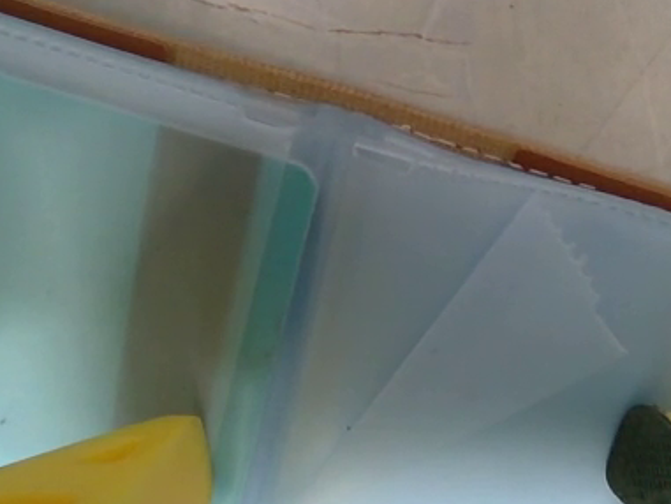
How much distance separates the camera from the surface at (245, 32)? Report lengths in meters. I'd say 0.087 m.
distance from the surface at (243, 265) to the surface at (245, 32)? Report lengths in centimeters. Roughly 2.9 cm in a straight line.
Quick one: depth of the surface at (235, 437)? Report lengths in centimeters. That's 9.6 cm.
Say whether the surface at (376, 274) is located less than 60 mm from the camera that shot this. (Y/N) N
